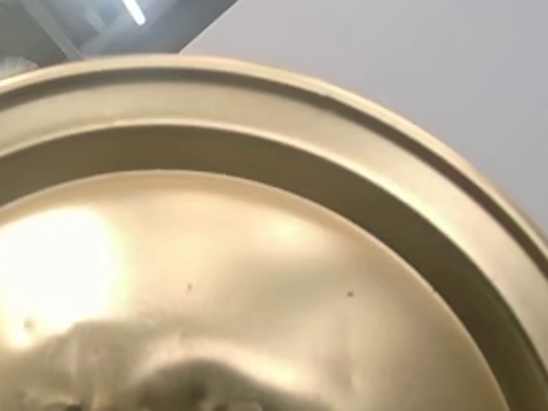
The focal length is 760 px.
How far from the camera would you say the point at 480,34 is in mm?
474

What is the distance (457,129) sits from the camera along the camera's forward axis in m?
0.476

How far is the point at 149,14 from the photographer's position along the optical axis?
423.5 centimetres

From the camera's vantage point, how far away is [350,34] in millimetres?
472

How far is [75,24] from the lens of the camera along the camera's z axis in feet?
13.109

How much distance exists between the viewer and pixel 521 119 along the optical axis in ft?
1.563

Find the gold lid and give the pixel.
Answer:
(266,267)

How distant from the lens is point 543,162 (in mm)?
477

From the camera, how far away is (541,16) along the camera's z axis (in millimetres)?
475
